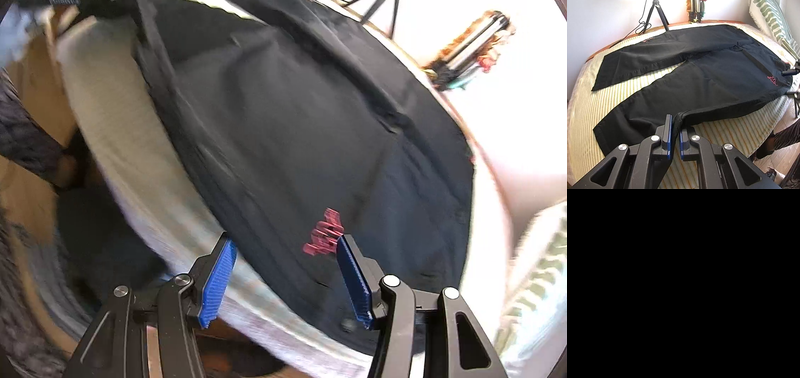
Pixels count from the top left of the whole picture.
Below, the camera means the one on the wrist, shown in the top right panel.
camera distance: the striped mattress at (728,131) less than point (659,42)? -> Yep
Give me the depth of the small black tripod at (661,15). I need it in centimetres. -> 36.2
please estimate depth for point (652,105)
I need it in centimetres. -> 19.5
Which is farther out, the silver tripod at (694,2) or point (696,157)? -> silver tripod at (694,2)
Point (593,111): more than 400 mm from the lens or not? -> Nope
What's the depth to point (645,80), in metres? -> 0.236
